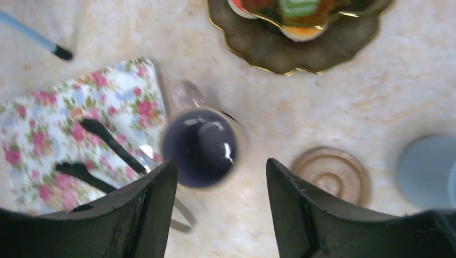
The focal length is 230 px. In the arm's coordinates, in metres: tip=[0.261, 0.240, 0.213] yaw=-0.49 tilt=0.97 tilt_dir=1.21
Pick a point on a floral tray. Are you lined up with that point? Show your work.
Floral tray: at (114, 95)
Where the gripper would land if lowered vertically: (249, 156)
Gap right in the picture ≈ -0.216 m
Gap up in the picture ≈ 0.098 m
Picture right, in the arm's axes = (cos(yaw), sin(yaw)) = (cos(-0.49), sin(-0.49)) = (0.882, -0.471)
Picture up, in the arm's axes = (-sin(yaw), cos(yaw)) = (0.471, 0.882)
Move = gap right × picture right + gap up × picture up = -0.216 × (0.882, -0.471) + 0.098 × (0.471, 0.882) = (-0.144, 0.188) m
New position = tip + move = (0.261, 0.240) + (-0.144, 0.188) = (0.117, 0.428) m
Distance to move = √((-0.144)² + 0.188²) = 0.237 m
Lined up (within 0.02 m)? 0.237 ≥ 0.02, so no
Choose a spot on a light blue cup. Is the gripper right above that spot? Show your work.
Light blue cup: at (426, 169)
Where the gripper would land if lowered vertically: (249, 156)
Gap right in the picture ≈ 0.207 m
Gap up in the picture ≈ -0.013 m
Picture right, in the arm's axes = (cos(yaw), sin(yaw)) = (cos(-0.49), sin(-0.49)) = (0.882, -0.471)
Picture up, in the arm's axes = (-sin(yaw), cos(yaw)) = (0.471, 0.882)
Move = gap right × picture right + gap up × picture up = 0.207 × (0.882, -0.471) + (-0.013) × (0.471, 0.882) = (0.176, -0.109) m
New position = tip + move = (0.261, 0.240) + (0.176, -0.109) = (0.437, 0.131) m
Distance to move = √(0.176² + (-0.109)²) = 0.207 m
Lined up (within 0.02 m)? 0.207 ≥ 0.02, so no
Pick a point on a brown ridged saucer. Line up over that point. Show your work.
Brown ridged saucer: at (327, 166)
Where the gripper would land if lowered vertically: (249, 156)
Gap right in the picture ≈ 0.108 m
Gap up in the picture ≈ -0.013 m
Picture right, in the arm's axes = (cos(yaw), sin(yaw)) = (cos(-0.49), sin(-0.49)) = (0.882, -0.471)
Picture up, in the arm's axes = (-sin(yaw), cos(yaw)) = (0.471, 0.882)
Move = gap right × picture right + gap up × picture up = 0.108 × (0.882, -0.471) + (-0.013) × (0.471, 0.882) = (0.089, -0.062) m
New position = tip + move = (0.261, 0.240) + (0.089, -0.062) = (0.350, 0.178) m
Distance to move = √(0.089² + (-0.062)²) = 0.108 m
Lined up before moving (within 0.02 m)? 0.108 ≥ 0.02, so no
